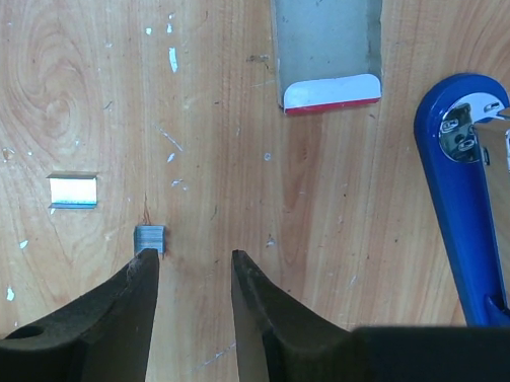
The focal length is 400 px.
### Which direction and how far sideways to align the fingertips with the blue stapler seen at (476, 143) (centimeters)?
It comes to 11.4 cm right.

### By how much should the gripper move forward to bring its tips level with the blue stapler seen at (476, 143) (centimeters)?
4.1 cm along the approach axis.

